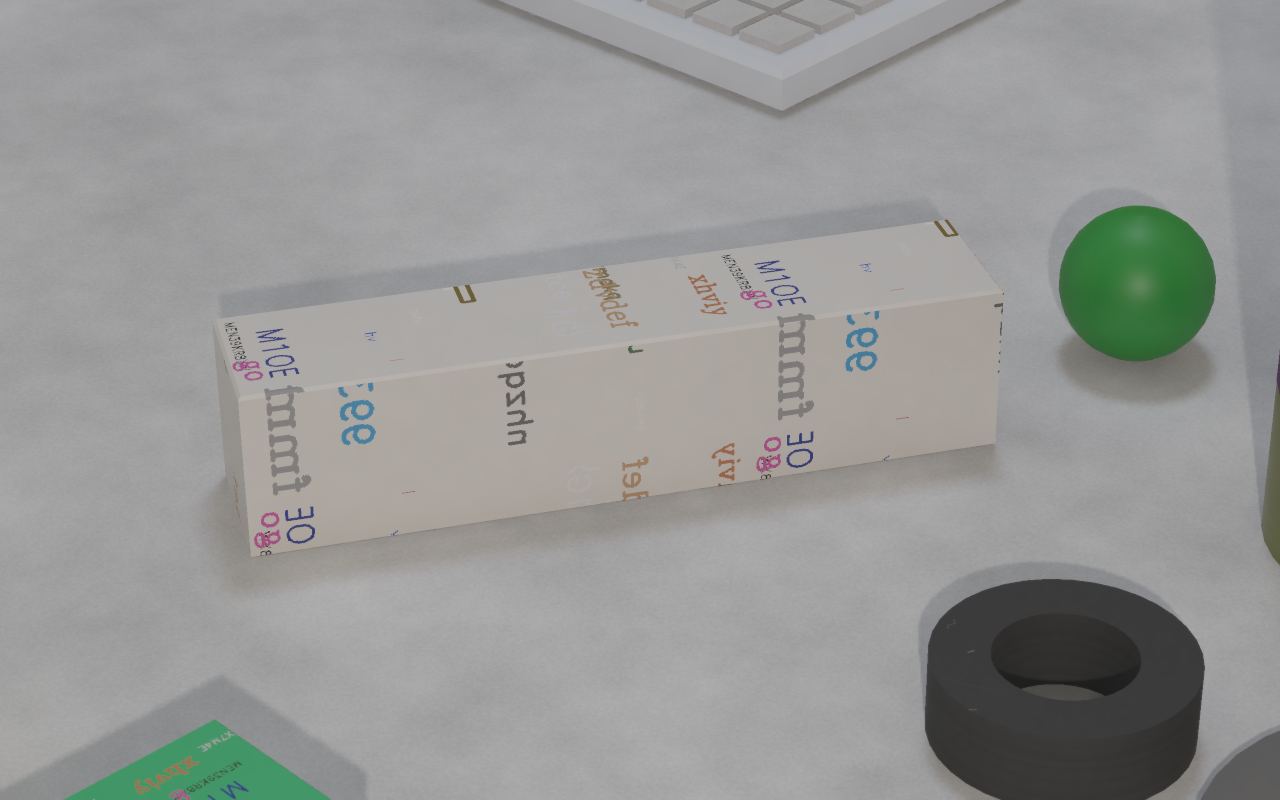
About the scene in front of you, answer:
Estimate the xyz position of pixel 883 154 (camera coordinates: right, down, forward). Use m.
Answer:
(0.071, -0.071, 0.937)

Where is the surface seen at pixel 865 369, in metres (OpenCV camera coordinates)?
(0.054, -0.007, 0.777)

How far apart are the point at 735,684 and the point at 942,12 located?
348mm

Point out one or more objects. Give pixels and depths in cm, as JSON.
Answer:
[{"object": "box", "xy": [605, 384], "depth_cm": 75.9}]

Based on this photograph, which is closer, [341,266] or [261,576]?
[261,576]

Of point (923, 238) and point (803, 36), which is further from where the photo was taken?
point (803, 36)

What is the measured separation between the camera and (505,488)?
0.767 m

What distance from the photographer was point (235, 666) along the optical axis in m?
0.721

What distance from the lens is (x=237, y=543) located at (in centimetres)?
76.4

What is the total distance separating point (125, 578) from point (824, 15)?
0.328 metres

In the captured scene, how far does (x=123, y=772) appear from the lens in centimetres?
62.4

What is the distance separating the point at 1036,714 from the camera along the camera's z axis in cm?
67.2

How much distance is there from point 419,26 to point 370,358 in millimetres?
287

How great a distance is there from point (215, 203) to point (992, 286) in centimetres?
24.7

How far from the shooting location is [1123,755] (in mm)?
668

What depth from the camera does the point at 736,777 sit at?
0.685m

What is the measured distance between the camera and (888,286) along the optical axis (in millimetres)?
778

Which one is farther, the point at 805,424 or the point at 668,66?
the point at 668,66
